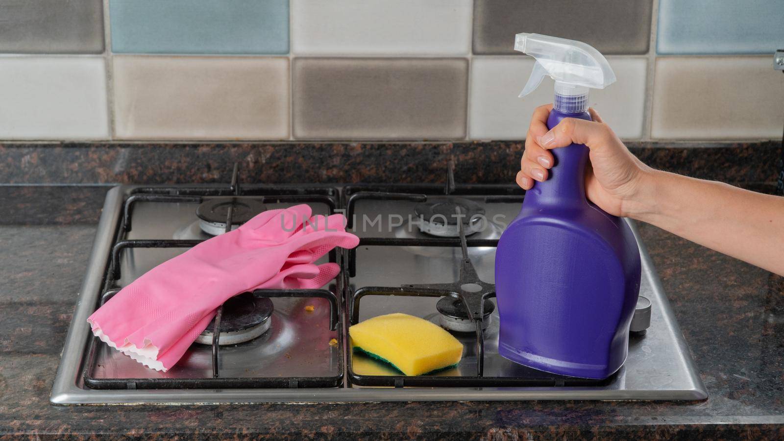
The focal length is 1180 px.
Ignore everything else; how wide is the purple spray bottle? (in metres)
0.111 metres

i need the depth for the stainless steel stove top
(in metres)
1.059 metres

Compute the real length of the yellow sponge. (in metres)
0.098 metres

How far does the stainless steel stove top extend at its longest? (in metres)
0.533 metres

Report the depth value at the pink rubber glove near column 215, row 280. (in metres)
1.050 metres

